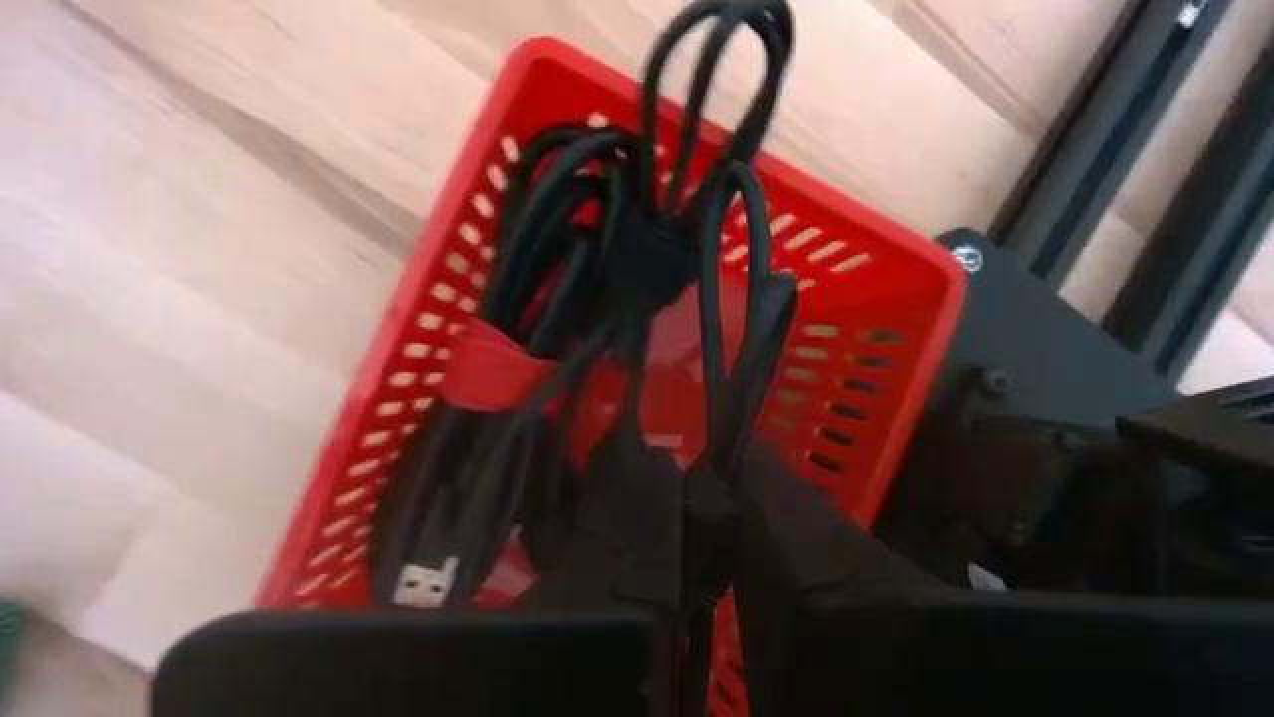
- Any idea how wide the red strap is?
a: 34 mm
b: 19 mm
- b: 19 mm
